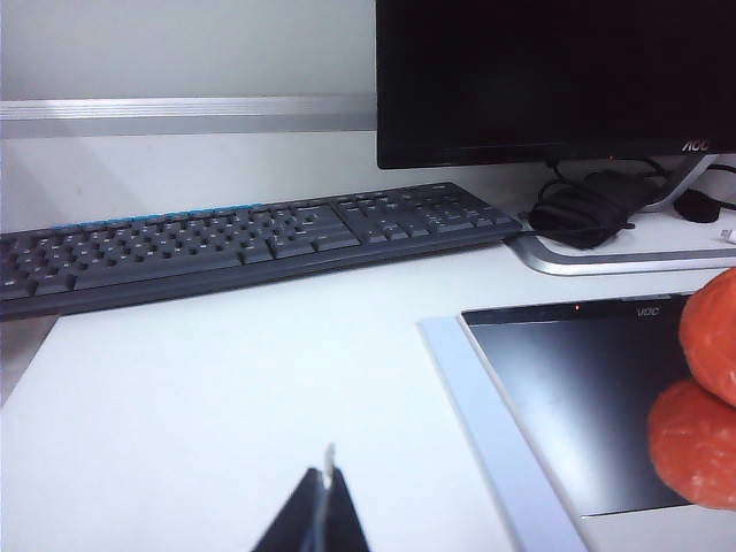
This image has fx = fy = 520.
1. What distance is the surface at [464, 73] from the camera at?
15.5 inches
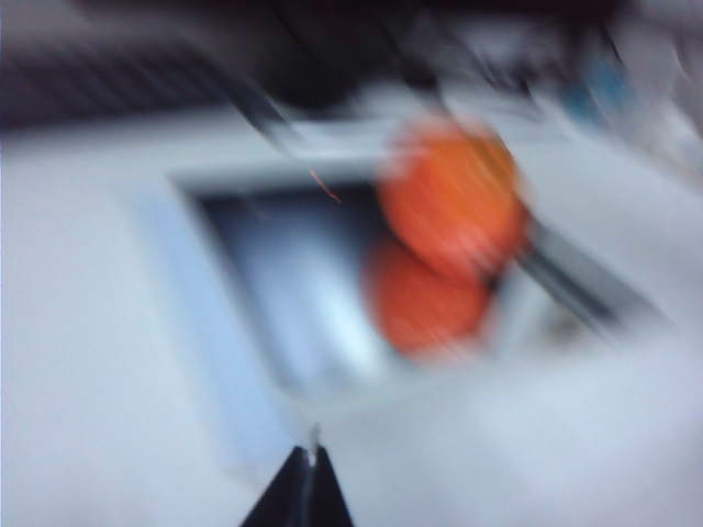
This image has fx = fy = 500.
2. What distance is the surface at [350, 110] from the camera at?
19.1 inches
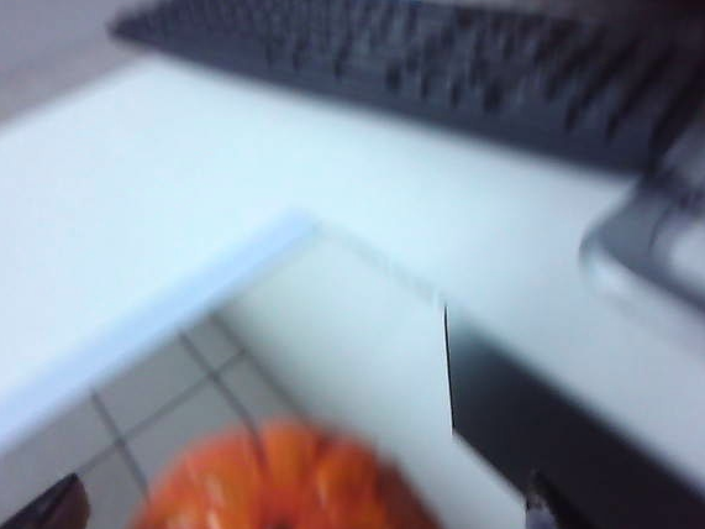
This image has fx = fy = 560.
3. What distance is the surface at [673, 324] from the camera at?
8.1 inches
